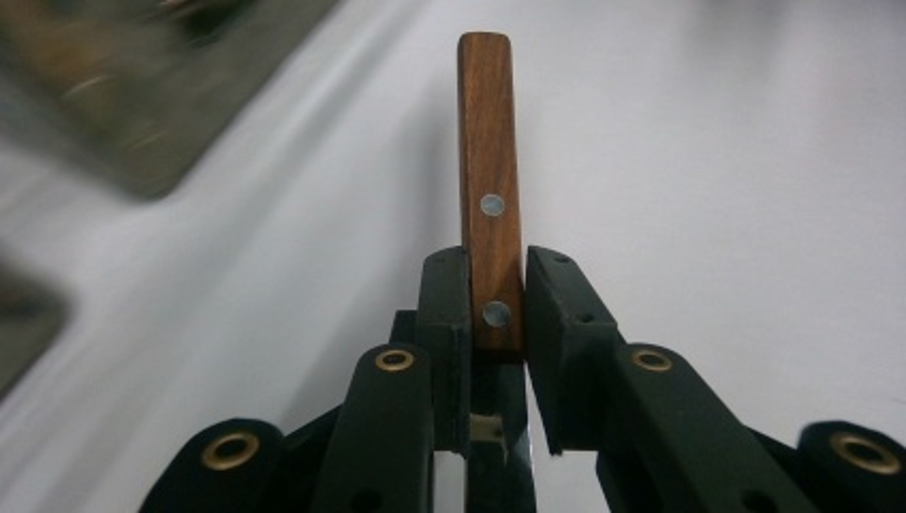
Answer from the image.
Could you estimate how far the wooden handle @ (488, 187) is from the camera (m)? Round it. 0.10 meters
